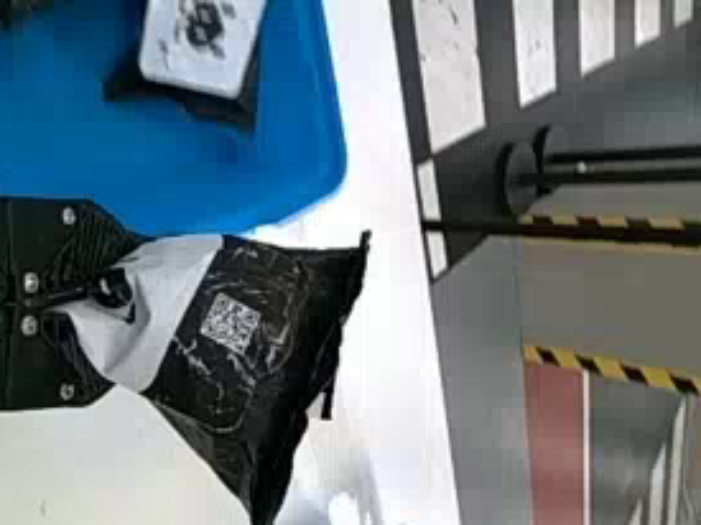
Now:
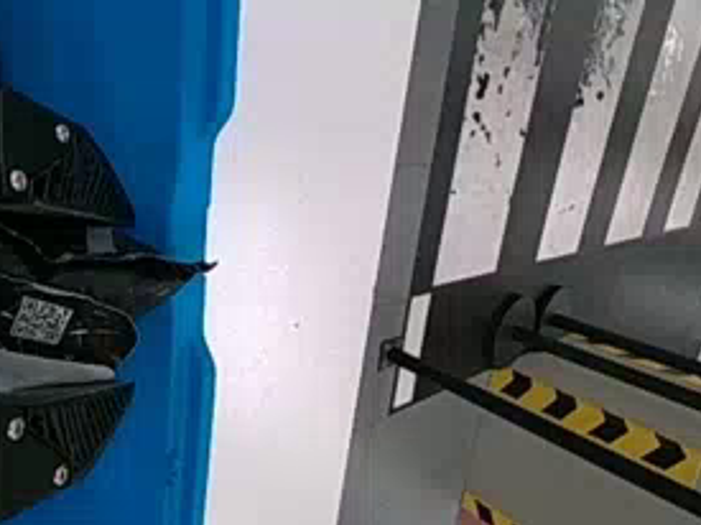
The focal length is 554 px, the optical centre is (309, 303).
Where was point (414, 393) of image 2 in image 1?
[447, 258]
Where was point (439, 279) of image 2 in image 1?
[436, 143]
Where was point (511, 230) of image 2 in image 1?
[487, 82]
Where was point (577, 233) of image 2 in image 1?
[551, 68]
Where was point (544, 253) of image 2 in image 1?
[525, 96]
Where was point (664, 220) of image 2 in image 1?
[632, 34]
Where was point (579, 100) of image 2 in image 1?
out of view
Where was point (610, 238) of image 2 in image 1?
[585, 65]
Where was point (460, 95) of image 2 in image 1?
out of view
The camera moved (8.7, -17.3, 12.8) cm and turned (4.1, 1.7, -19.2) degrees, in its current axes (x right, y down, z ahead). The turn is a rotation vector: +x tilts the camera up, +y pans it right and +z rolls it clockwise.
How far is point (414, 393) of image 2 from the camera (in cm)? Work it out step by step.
Same point in image 1: (447, 258)
Lens distortion: small
Without the rotation = (447, 258) rotated by (-4.1, -1.7, 19.2) degrees = (430, 342)
Disparity in y = 342 - 393 = -51 px
Pixels from centre = 342 - 303 = 39 px
Depth = (focal length · move down - pixels from centre · move ahead) / disparity = (554 · (-17.3) - 39 · 12.8) / (-51) = (-9584.2 - 499.2) / (-51) = -10083.4 / (-51) = 197.7 cm
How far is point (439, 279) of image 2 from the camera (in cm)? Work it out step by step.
Same point in image 1: (436, 143)
Lens distortion: small
Without the rotation = (436, 143) rotated by (-4.1, -1.7, 19.2) degrees = (455, 232)
Disparity in y = 232 - 279 = -47 px
Pixels from centre = 232 - 303 = -71 px
Depth = (focal length · move down - pixels from centre · move ahead) / disparity = (554 · (-17.3) - (-71) · 12.8) / (-47) = (-9584.2 - (-908.8)) / (-47) = -8675.4 / (-47) = 184.6 cm
